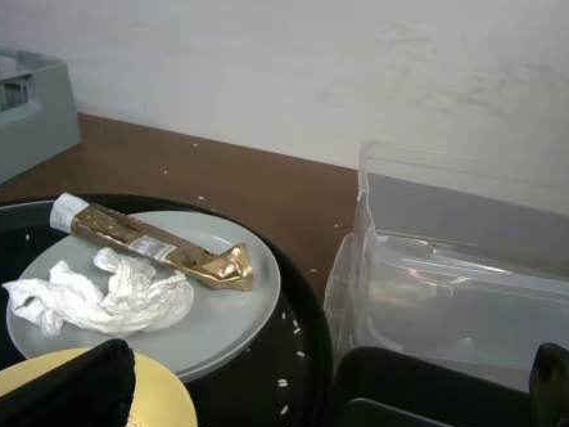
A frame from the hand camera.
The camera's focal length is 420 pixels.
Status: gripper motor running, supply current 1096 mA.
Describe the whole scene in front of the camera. A round black tray on a brown table holds a grey plate with a crumpled white tissue and a gold wrapper or tube on it, and part of a yellow dish shows in front. A clear plastic container stands on the right, and a grey plastic crate is at the far left. Behind the table is a plain pale wall, and small white bits are scattered on the tray and table.
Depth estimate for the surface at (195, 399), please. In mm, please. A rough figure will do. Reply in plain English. I'd say 273 mm.
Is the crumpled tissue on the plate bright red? No, it's white.
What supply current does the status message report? The reported supply current is 1096 mA.
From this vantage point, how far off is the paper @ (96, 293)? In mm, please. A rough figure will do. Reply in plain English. It's 311 mm away.
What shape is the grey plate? Round
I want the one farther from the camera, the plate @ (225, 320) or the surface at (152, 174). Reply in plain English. The surface at (152, 174), it's more distant.
